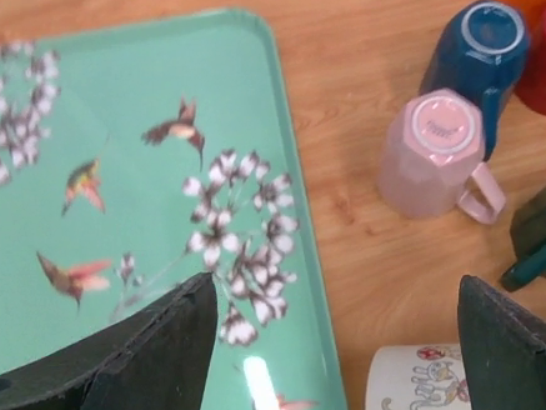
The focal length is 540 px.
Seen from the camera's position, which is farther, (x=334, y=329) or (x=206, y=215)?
(x=206, y=215)

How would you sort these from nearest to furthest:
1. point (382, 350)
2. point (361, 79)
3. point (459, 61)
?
point (382, 350), point (459, 61), point (361, 79)

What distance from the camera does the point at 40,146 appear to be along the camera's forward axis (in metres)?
0.54

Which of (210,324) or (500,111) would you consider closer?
(210,324)

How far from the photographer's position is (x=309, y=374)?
0.45 metres

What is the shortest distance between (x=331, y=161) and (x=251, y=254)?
115 mm

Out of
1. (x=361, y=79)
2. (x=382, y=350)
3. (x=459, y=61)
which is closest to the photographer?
(x=382, y=350)

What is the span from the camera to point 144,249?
497mm

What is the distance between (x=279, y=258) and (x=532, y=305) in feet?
0.75

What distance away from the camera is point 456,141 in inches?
15.21

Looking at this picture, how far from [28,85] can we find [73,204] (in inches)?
5.38

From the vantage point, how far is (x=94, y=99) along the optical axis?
0.55 m

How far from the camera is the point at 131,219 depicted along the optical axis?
507mm

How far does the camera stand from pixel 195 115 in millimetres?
534

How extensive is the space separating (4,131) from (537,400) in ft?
1.84

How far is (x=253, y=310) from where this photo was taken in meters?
0.47

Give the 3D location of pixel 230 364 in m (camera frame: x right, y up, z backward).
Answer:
(-0.034, -0.134, -0.458)

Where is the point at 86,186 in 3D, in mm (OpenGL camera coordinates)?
(-169, 16, -521)

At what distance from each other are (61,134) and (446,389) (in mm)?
416

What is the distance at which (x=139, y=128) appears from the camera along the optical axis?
53.5 cm

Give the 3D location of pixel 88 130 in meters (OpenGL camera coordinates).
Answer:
(-0.173, 0.070, -0.540)

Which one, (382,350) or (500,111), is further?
(500,111)

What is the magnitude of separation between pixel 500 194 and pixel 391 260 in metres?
0.11
